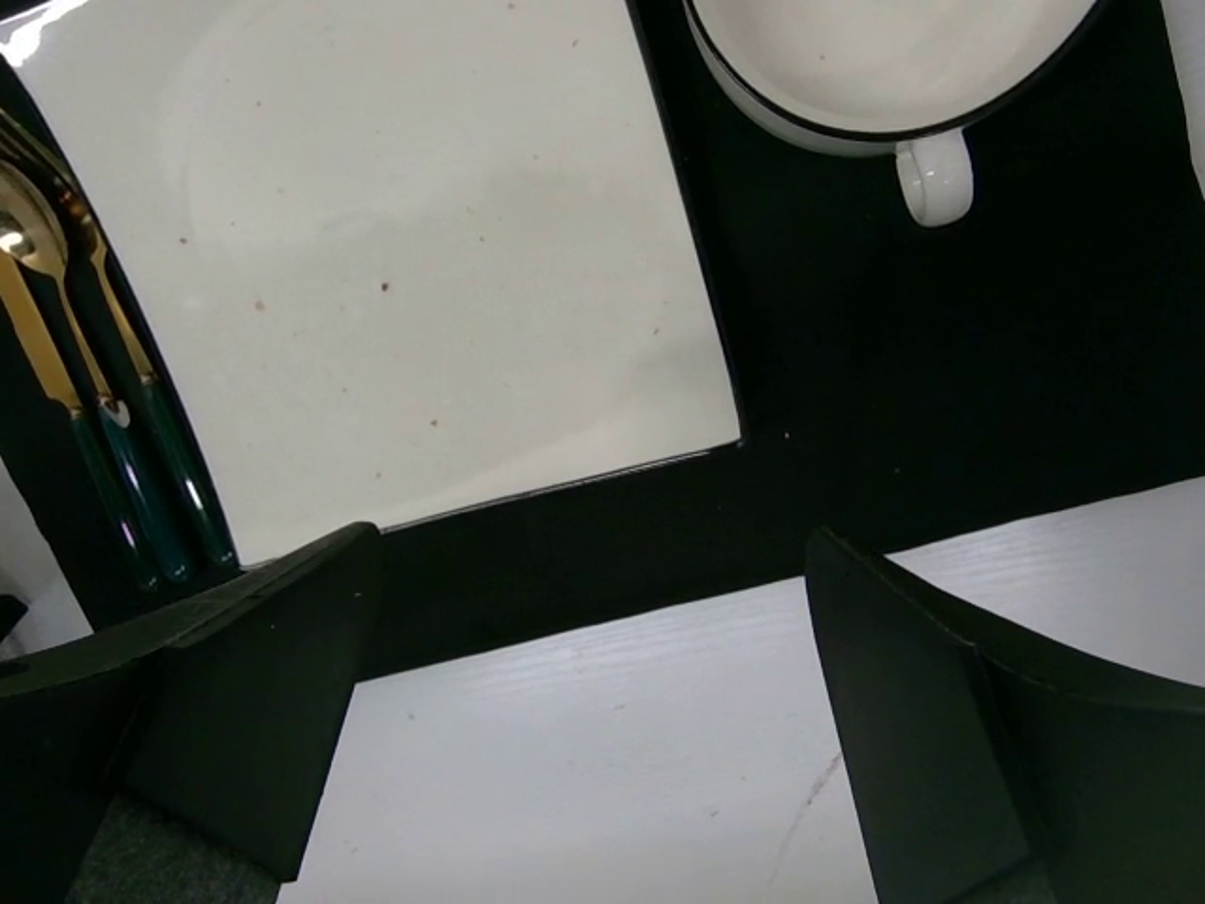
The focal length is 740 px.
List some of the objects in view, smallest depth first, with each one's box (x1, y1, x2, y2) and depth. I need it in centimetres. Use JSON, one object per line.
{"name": "white cup", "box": [683, 0, 1101, 228], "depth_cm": 21.2}
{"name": "black placemat", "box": [0, 0, 1205, 674], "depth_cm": 24.3}
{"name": "gold spoon", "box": [0, 158, 192, 582], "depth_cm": 28.5}
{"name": "gold knife", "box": [0, 254, 158, 589], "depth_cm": 30.9}

